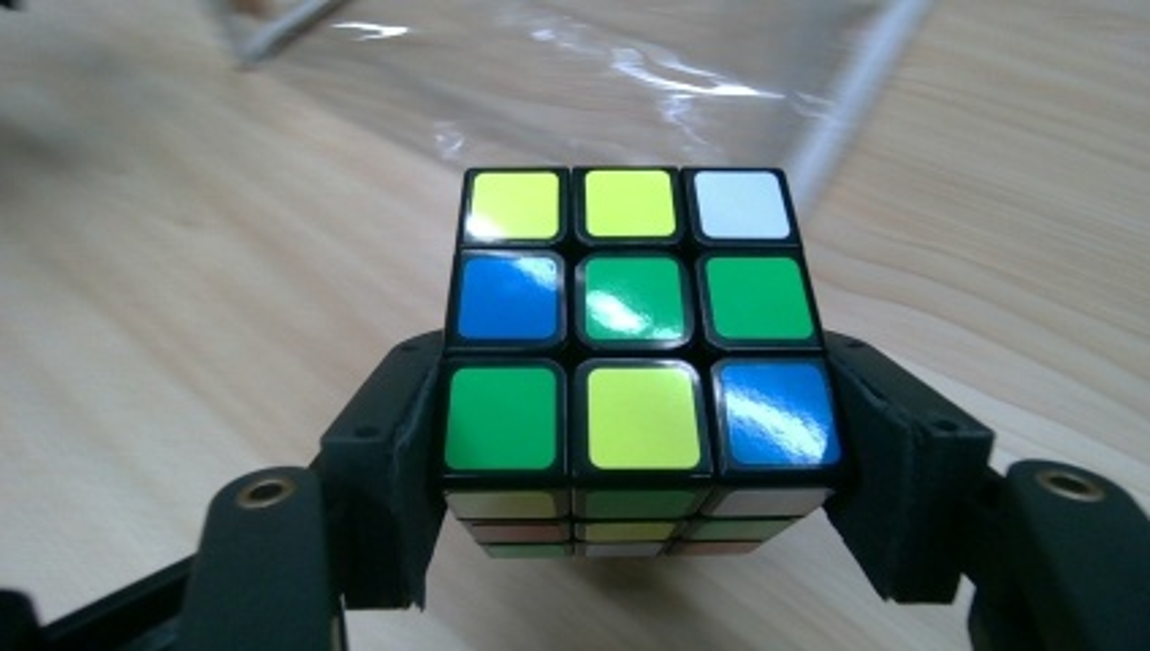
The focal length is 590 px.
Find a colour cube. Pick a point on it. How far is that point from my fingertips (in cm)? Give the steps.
Where the fingertips would meet: pixel (620, 359), depth ≈ 11.2 cm
Colour cube: pixel (641, 432), depth ≈ 7.4 cm
Ahead = object depth − fingertip depth = 7.4 − 11.2 = -3.8 cm
Right of the fingertips ≈ 0.0 cm
Down from the fingertips ≈ 0.7 cm
Straight-line distance = √(ahead² + right² + down²) = √((-3.8)² + 0.0² + 0.7²) = 3.9 cm
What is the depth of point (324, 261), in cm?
20.4
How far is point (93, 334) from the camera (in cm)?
19.3
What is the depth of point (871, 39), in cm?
25.4
